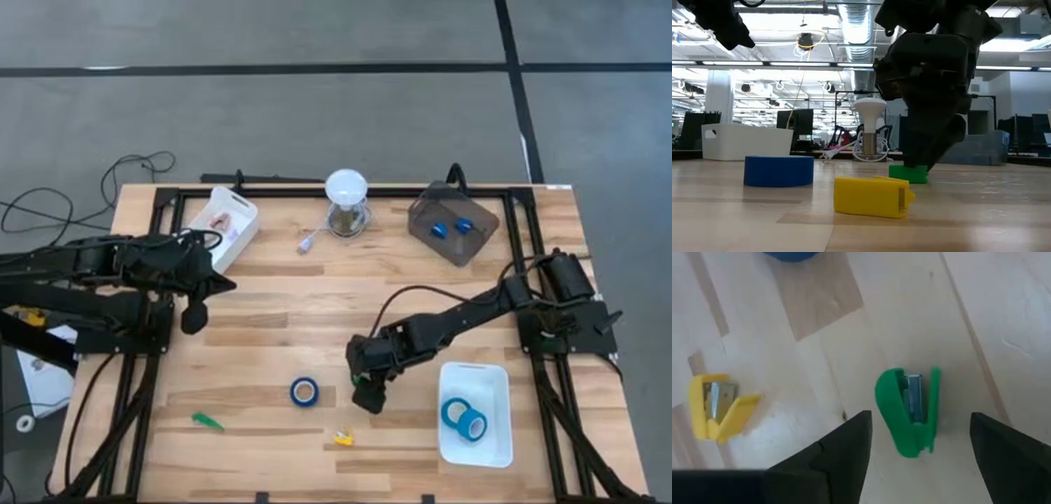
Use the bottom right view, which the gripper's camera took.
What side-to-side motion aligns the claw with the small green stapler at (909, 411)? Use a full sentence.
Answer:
With respect to the gripper tips, the lateral displacement of the small green stapler at (909, 411) is 0.6 cm left.
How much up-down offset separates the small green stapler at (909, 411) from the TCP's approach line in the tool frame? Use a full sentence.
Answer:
To bring the jaws onto the small green stapler at (909, 411) vertically in the wrist view, the gripper should travel 0.5 cm up.
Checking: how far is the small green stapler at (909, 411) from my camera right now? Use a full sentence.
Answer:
The distance from the camera to the small green stapler at (909, 411) is 10.6 cm.
